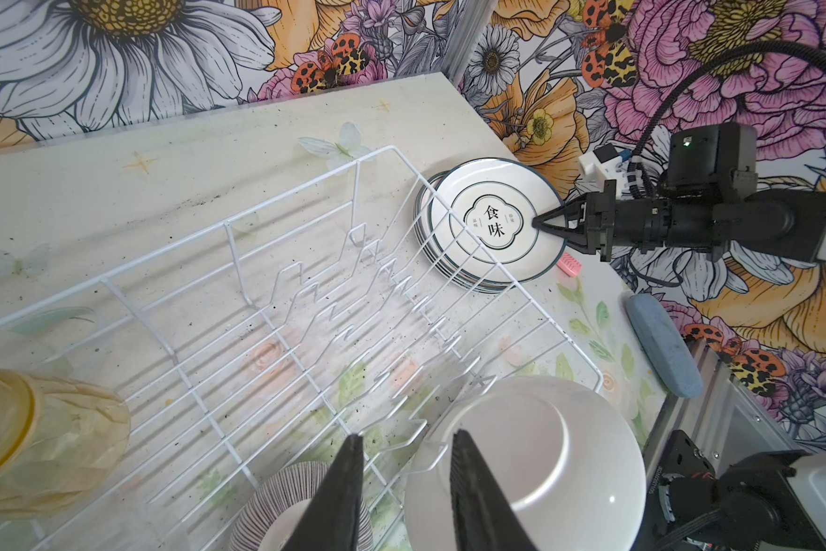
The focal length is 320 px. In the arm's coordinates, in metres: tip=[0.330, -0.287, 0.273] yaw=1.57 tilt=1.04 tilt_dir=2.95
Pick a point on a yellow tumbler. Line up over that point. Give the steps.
Yellow tumbler: pixel (33, 435)
Spot straight below the gripper: (321, 470)
Offset right in the picture ≈ -0.167 m
Offset up in the picture ≈ 0.014 m
Picture right, in the arm's axes = (cos(yaw), sin(yaw)) = (cos(1.57), sin(1.57)) = (0.001, 1.000)
Picture up, in the arm's axes = (-sin(yaw), cos(yaw)) = (-1.000, 0.001)
Move = offset right × picture right + offset up × picture up = -0.167 × (0.001, 1.000) + 0.014 × (-1.000, 0.001) = (-0.014, -0.167) m
Target = tip + move = (0.330, -0.287) + (-0.014, -0.167) = (0.316, -0.454) m
Distance to move = √((-0.014)² + (-0.167)²) = 0.168 m
Already lined up (within 0.02 m)? 0.168 ≥ 0.02, so no
